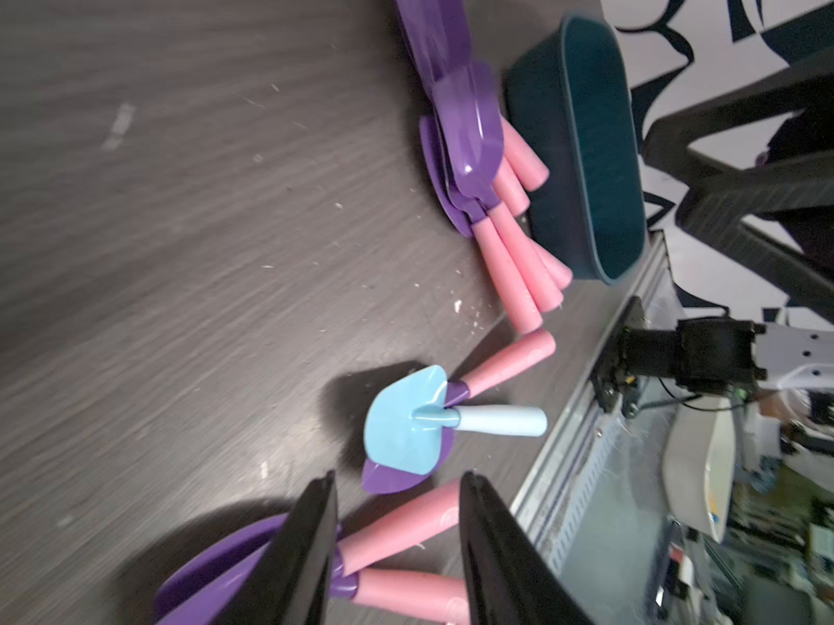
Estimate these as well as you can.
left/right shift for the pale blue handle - right 8.2 centimetres
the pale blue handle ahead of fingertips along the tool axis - 15.0 centimetres
